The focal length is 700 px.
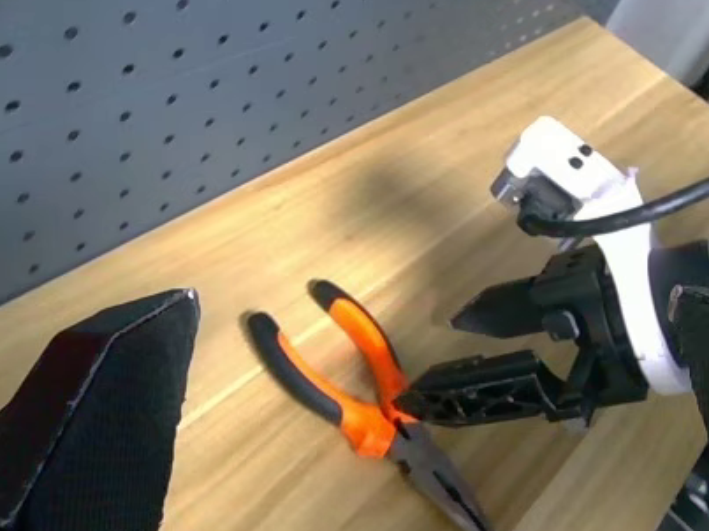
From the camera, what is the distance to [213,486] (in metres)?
0.30

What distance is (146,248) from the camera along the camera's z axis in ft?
1.19

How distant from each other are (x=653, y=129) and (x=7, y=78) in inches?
19.16

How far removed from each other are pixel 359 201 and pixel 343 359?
0.11 metres

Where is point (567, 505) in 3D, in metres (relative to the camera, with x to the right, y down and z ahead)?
(0.104, 0.118, 0.335)

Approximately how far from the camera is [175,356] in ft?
0.32

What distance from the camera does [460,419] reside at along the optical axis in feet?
1.00

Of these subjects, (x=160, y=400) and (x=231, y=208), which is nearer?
(x=160, y=400)

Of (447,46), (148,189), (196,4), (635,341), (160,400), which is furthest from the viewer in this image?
(447,46)

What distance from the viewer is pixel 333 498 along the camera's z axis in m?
0.31

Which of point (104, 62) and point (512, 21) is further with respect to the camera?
point (512, 21)

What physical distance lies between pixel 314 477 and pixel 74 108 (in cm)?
19.3

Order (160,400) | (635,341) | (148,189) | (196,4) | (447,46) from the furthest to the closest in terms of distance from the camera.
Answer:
(447,46)
(148,189)
(196,4)
(635,341)
(160,400)

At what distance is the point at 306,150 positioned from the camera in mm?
448

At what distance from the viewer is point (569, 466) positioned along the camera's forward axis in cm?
34.7

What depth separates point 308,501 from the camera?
0.31m

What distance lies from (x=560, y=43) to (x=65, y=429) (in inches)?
24.47

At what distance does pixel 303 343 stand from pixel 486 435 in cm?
10.3

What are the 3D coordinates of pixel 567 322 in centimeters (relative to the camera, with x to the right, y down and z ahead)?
(8.4, 2.3, 27.2)

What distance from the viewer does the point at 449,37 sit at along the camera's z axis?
0.48m

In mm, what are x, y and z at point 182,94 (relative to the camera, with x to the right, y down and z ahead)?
(-84, -83, 333)

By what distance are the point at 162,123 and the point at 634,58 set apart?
1.558ft

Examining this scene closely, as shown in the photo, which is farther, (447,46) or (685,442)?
(447,46)
